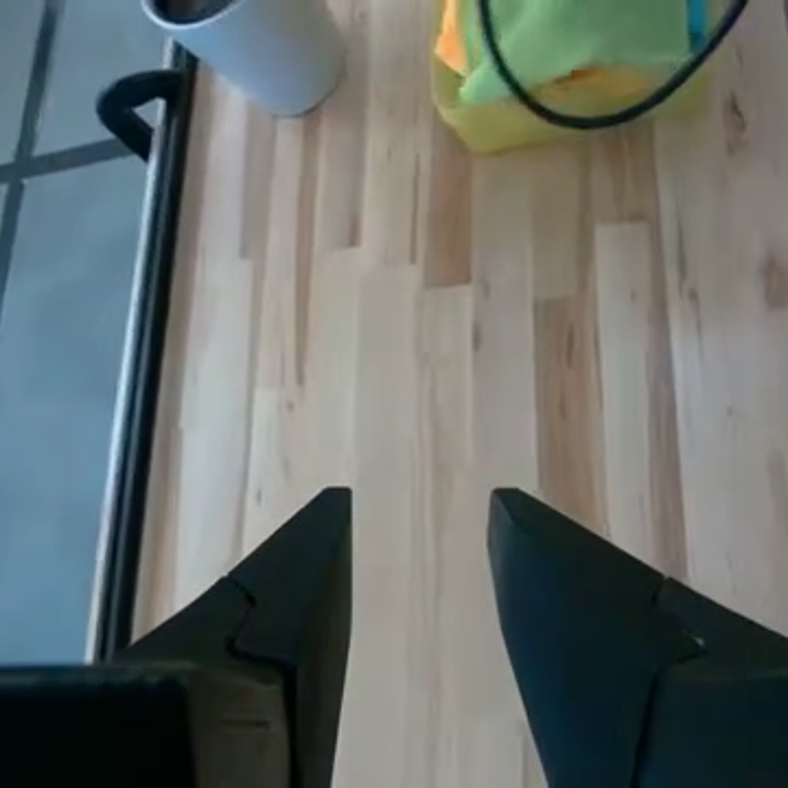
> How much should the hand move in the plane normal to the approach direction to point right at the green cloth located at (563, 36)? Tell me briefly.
Move 0.117 meters right and 0.122 meters up.
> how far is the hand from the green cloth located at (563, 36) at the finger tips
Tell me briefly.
Distance is 0.449 meters.
